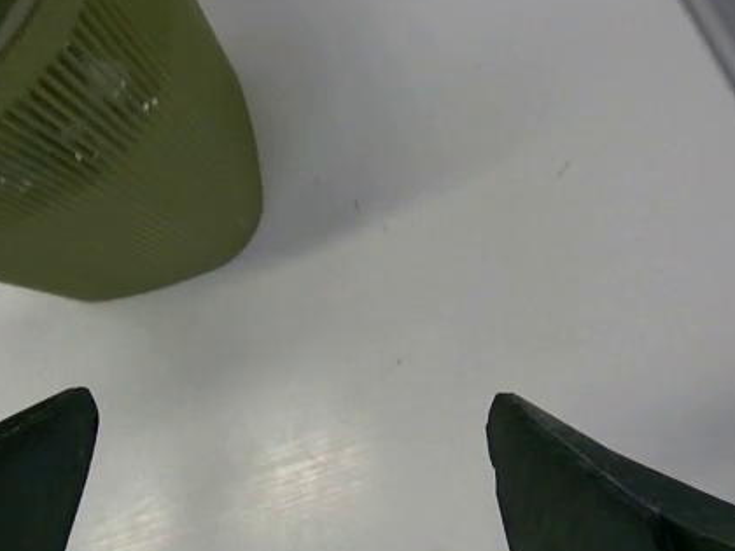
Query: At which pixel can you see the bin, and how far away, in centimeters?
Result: column 133, row 203, 37.6 centimeters
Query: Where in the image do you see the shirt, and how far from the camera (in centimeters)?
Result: Not in frame
